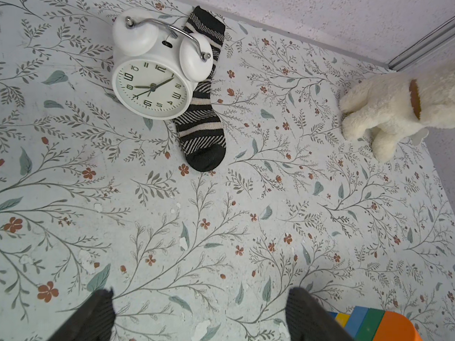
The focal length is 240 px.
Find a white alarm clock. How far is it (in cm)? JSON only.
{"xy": [163, 60], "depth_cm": 27.1}
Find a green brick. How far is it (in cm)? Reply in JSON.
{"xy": [374, 314], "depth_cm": 31.0}
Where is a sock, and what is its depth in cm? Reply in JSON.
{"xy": [200, 127], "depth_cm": 37.8}
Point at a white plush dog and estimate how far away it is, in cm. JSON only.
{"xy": [401, 103], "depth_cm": 47.4}
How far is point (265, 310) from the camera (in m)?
0.337
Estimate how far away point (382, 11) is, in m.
0.592
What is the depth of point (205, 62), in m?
0.278
